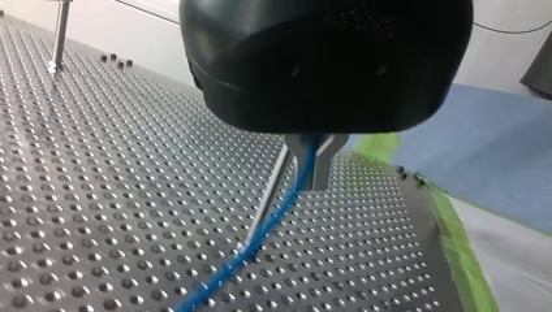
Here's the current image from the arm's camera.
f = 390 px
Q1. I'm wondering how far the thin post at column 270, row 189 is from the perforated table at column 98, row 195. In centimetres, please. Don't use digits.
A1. fourteen centimetres

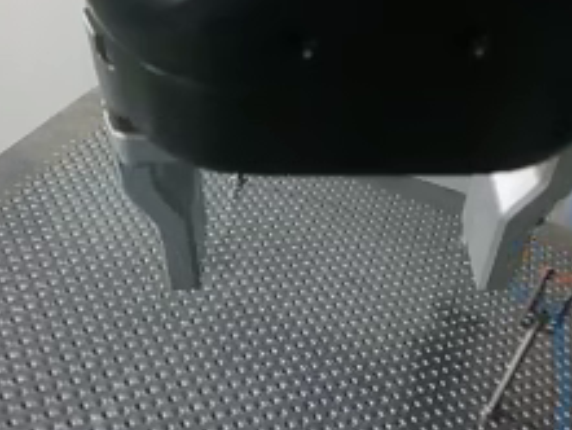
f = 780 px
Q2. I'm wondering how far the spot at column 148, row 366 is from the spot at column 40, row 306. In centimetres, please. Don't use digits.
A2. twelve centimetres

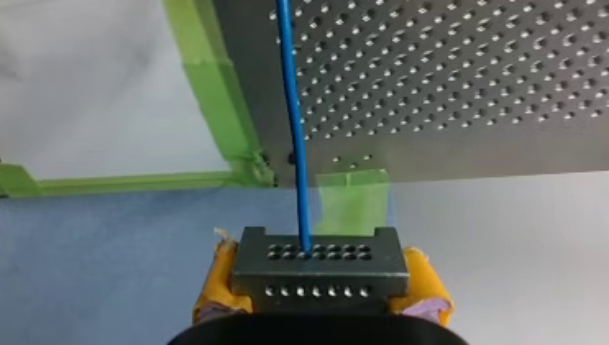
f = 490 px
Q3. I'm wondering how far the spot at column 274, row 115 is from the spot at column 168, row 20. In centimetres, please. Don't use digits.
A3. twelve centimetres

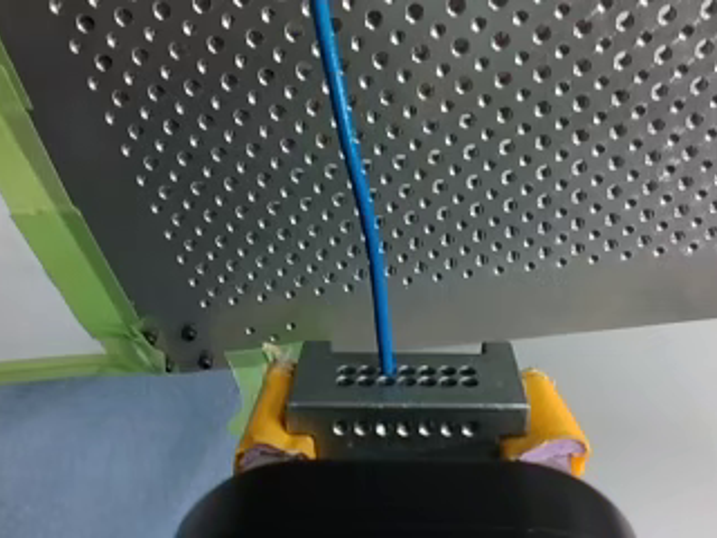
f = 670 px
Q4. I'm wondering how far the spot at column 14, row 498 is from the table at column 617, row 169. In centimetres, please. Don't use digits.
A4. sixty-one centimetres

